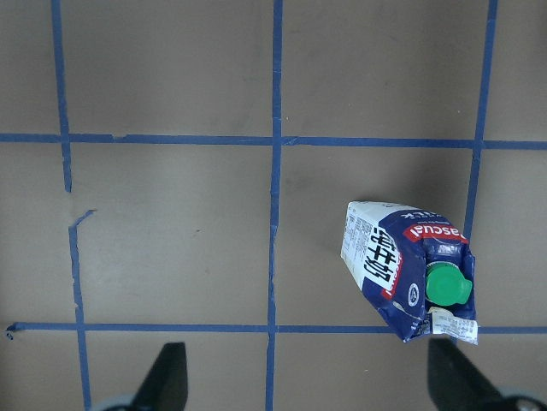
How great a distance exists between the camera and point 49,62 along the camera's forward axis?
44.3 cm

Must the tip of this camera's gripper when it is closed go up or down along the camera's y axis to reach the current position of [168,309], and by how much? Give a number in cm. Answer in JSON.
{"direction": "down", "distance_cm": 7.4}

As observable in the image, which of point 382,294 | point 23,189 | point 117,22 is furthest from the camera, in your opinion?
point 23,189

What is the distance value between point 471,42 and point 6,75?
525mm

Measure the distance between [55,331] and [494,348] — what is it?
1.881 ft

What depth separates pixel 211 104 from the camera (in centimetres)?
45.5

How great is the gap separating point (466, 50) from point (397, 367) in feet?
1.317

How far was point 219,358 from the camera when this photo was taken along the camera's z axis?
1.708 feet

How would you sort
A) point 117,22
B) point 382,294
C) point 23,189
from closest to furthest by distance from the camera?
point 382,294, point 117,22, point 23,189

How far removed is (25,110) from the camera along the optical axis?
0.453 metres

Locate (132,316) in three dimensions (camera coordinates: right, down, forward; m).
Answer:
(-0.183, 0.141, 0.507)

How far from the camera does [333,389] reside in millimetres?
533

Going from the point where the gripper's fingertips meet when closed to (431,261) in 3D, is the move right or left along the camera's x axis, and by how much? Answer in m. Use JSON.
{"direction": "right", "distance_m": 0.110}

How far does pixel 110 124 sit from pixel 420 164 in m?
0.366

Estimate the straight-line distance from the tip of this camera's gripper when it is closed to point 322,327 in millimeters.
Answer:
371

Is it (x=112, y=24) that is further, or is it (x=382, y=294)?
(x=112, y=24)

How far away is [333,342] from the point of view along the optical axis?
51.9 centimetres

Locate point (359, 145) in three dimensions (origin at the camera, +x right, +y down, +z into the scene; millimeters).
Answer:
(99, -71, 467)

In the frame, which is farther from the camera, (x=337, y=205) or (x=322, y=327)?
(x=322, y=327)

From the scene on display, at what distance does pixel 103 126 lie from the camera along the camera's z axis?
45.8 centimetres

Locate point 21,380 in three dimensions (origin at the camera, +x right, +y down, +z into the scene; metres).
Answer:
(-0.336, 0.232, 0.523)

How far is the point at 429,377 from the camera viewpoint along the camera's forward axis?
0.146 meters

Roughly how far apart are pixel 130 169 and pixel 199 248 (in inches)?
4.90

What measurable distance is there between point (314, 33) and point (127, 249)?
33.5cm

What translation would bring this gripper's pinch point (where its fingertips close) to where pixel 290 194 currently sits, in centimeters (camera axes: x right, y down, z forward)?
(0.6, -7.1, 31.8)

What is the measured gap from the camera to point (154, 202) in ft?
1.564

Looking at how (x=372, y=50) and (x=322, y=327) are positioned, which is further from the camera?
(x=322, y=327)
